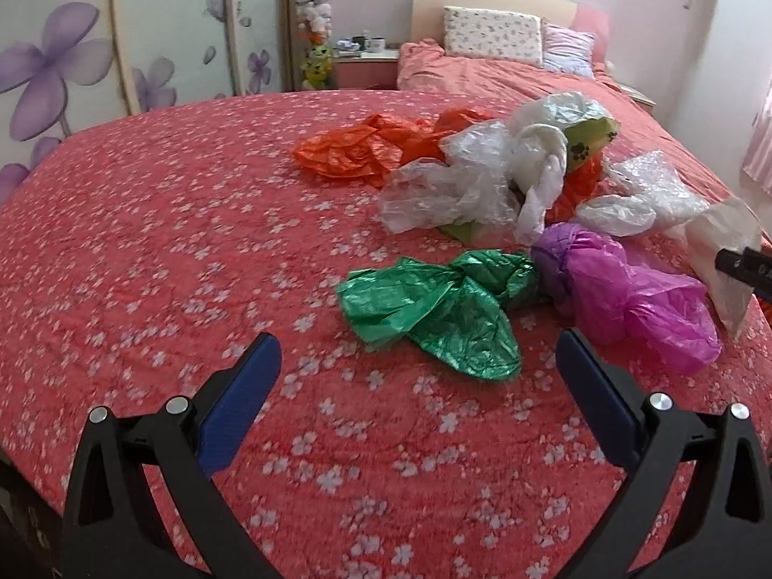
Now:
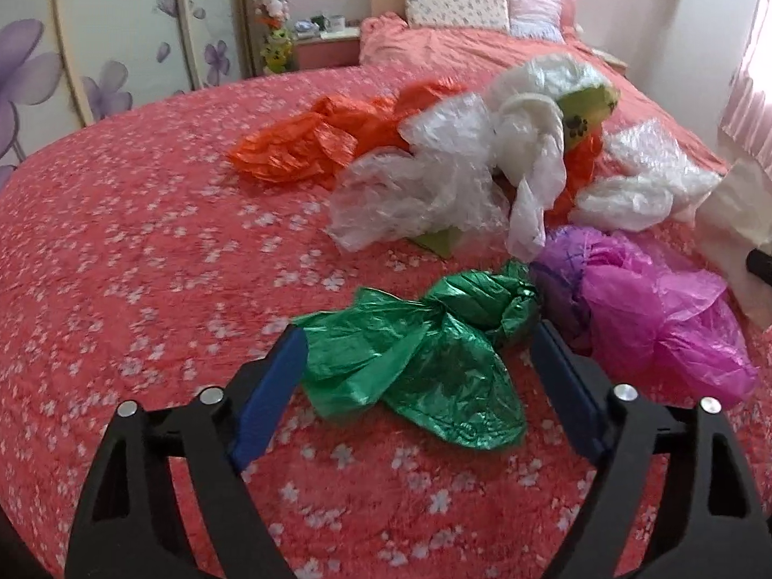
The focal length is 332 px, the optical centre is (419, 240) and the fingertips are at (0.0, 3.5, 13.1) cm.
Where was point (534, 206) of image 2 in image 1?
[537, 206]
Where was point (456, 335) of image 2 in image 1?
[471, 290]
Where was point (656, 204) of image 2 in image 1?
[639, 217]
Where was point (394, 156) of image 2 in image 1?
[434, 164]
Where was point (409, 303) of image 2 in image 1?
[439, 267]
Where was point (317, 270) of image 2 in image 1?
[366, 245]
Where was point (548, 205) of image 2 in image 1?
[548, 206]
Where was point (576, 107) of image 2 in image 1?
[581, 135]
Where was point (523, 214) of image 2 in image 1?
[528, 211]
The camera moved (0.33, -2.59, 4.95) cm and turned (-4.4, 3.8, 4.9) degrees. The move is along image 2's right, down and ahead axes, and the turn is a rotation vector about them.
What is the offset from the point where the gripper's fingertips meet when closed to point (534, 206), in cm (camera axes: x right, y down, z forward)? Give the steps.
In image 1: (537, 206)
Lens distortion: small
Without the rotation = (537, 206) rotated by (4.4, -3.8, -4.9) degrees = (510, 172)
Parallax in y = 172 - 206 = -34 px
Pixels from centre = 172 - 240 = -68 px
Depth = (focal length × move down - pixels from centre × move ahead) / parallax = (332 × (-2.59) - (-68) × 4.95) / (-34) = (-859.88 - (-336.6)) / (-34) = -523.28 / (-34) = 15.4 cm
Right of the camera ≈ 5.6 cm
Down from the camera ≈ -1.6 cm
From the fingertips = (right, down, depth) - fingertips = (5.6, -1.6, 15.4) - (0.0, 3.5, 13.1) = (5.6, -5.1, 2.3) cm
Between the fingers? no
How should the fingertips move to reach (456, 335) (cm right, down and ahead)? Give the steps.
In image 1: (471, 290)
Lens distortion: small
Without the rotation = (471, 290) rotated by (4.4, -3.8, -4.9) degrees = (451, 260)
Parallax in y = 260 - 335 = -75 px
Pixels from centre = 260 - 240 = 20 px
Depth = (focal length × move down - pixels from centre × move ahead) / parallax = (332 × (-2.59) - 20 × 4.95) / (-75) = (-859.88 - 99) / (-75) = -958.88 / (-75) = 12.8 cm
Right of the camera ≈ 1.5 cm
Down from the camera ≈ 3.8 cm
From the fingertips = (right, down, depth) - fingertips = (1.5, 3.8, 12.8) - (0.0, 3.5, 13.1) = (1.5, 0.3, -0.3) cm
Between the fingers? yes
